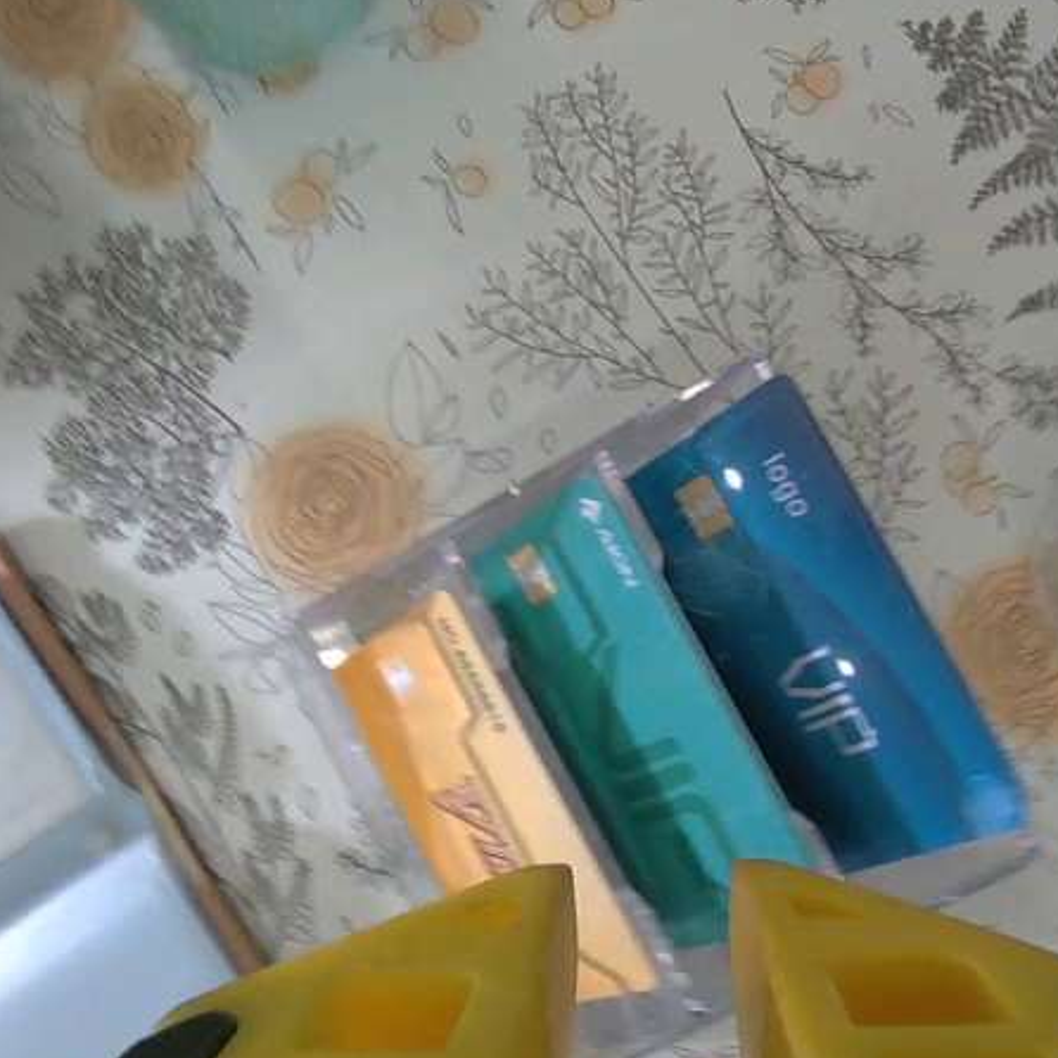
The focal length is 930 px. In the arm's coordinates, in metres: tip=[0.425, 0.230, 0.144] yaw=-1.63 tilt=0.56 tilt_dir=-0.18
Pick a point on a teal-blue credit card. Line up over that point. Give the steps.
Teal-blue credit card: pixel (653, 743)
Where the gripper would land: (613, 788)
Error right in the picture ≈ 0.007 m
Error up in the picture ≈ 0.009 m
Picture right, in the arm's axes = (cos(yaw), sin(yaw)) = (cos(-1.63), sin(-1.63)) = (-0.059, -0.998)
Picture up, in the arm's axes = (-sin(yaw), cos(yaw)) = (0.998, -0.059)
Move = error right · picture right + error up · picture up = 0.007 · (-0.059, -0.998) + 0.009 · (0.998, -0.059) = (0.009, -0.008) m
New position = tip + move = (0.425, 0.230) + (0.009, -0.008) = (0.434, 0.222) m
Distance to move = √(0.009² + (-0.008)²) = 0.012 m
Lined up already (within 0.02 m)? 0.012 < 0.02, so yes
